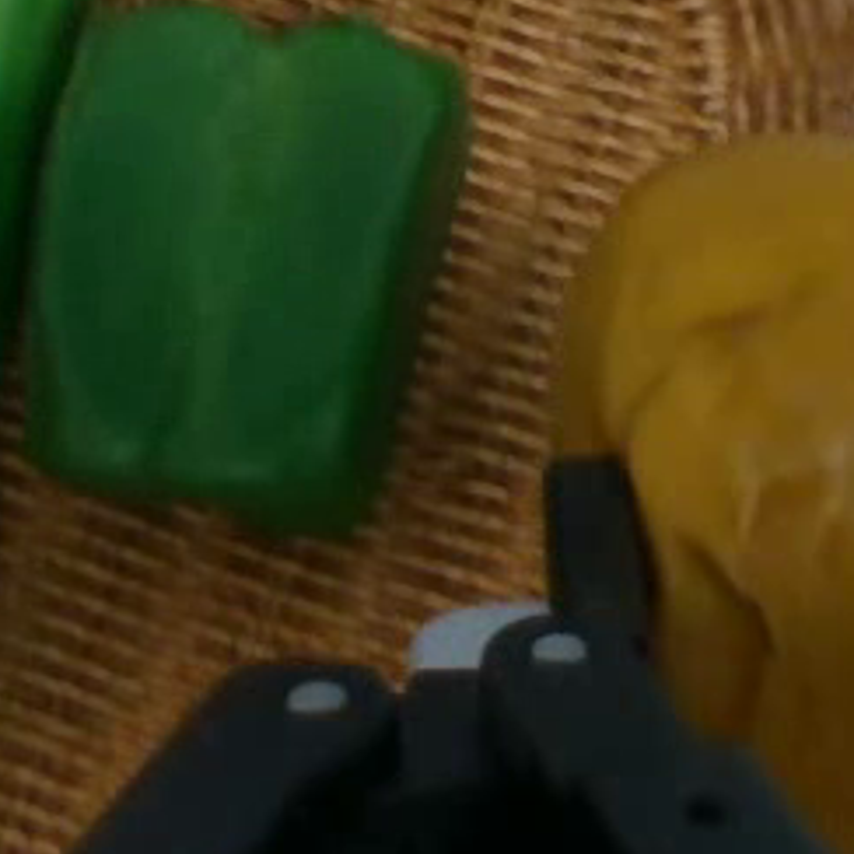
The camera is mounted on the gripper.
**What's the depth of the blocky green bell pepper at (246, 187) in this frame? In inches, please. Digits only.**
12.4

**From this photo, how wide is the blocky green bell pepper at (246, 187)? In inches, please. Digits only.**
2.3

